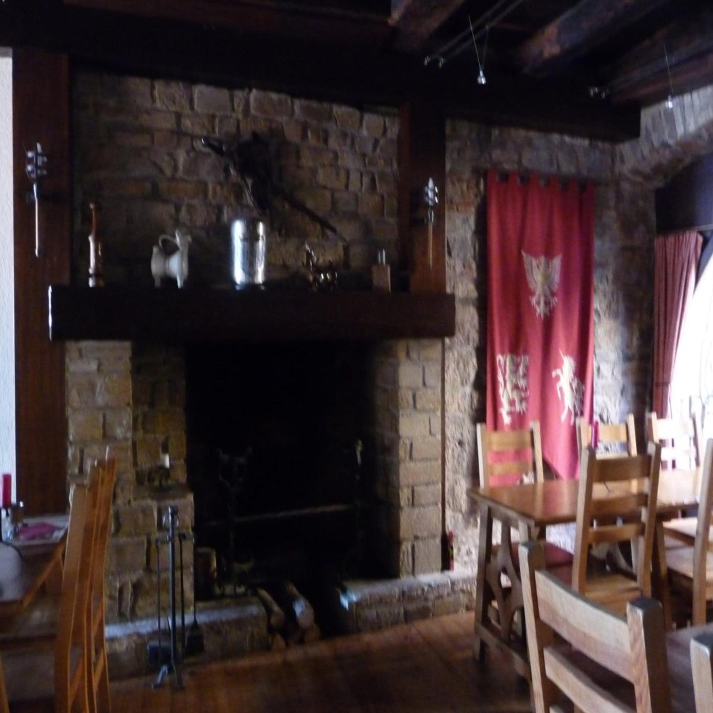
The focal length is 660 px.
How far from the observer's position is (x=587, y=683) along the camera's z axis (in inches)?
44.9

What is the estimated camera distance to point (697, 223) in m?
3.86

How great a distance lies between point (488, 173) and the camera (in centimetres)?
355

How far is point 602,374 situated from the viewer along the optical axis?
3990 millimetres

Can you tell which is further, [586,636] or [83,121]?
[83,121]

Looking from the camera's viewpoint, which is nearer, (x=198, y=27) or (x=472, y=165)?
(x=198, y=27)

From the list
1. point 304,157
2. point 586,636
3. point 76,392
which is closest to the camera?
point 586,636

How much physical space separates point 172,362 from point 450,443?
1.50m

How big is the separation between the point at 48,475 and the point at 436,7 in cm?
249

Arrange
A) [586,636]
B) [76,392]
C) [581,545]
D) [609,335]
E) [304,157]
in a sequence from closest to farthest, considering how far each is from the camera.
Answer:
[586,636] → [581,545] → [76,392] → [304,157] → [609,335]

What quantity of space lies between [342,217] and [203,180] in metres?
0.70

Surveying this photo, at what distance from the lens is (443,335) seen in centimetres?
322

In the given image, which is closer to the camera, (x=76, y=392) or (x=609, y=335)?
(x=76, y=392)

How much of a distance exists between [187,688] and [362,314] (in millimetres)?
1728

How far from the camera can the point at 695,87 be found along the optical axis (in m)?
3.52

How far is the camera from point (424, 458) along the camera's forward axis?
3333 mm

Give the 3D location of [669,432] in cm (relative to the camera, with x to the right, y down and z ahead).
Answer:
(163, 39, 343)

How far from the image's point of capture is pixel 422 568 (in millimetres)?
3323

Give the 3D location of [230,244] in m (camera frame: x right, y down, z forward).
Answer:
(-0.59, -0.52, 3.07)

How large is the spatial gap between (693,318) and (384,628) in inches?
98.1

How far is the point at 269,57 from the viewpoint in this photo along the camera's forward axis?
3006 millimetres

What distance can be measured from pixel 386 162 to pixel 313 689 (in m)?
2.48

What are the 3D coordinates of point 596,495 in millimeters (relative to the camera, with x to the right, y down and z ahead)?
(973, 566, 2676)
